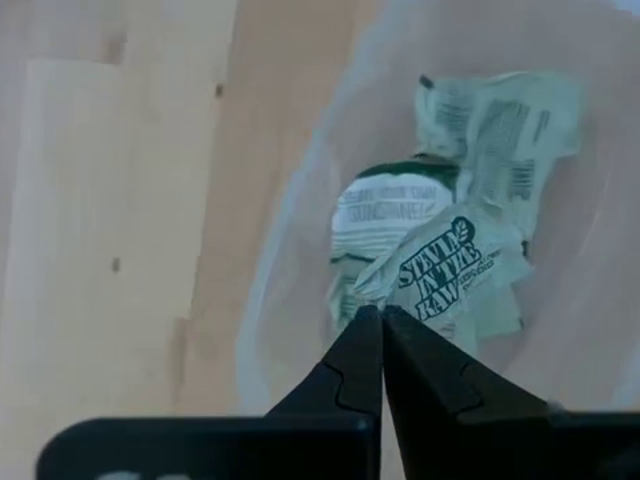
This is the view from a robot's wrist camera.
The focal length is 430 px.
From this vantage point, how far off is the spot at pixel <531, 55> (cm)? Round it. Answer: Depth: 14 centimetres.
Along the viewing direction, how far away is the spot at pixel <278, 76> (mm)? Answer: The spot at pixel <278, 76> sits about 164 millimetres away.
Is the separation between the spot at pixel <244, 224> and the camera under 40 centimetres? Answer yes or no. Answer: yes
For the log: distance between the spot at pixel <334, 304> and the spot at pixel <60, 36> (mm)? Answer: That's roughly 163 millimetres.
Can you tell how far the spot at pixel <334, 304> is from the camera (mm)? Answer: Close to 157 millimetres.
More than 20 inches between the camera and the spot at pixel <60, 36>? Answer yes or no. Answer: no
